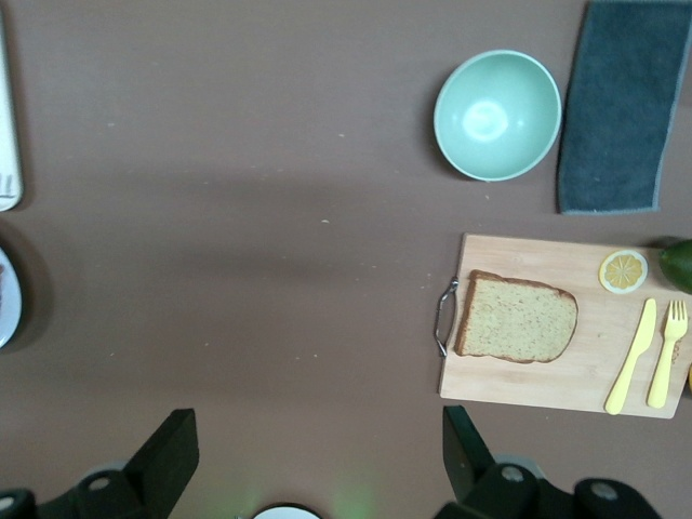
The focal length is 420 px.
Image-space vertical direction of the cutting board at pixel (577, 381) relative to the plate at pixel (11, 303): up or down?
down
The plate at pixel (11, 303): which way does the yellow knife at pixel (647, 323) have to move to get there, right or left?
left
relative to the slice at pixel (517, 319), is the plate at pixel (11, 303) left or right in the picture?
left
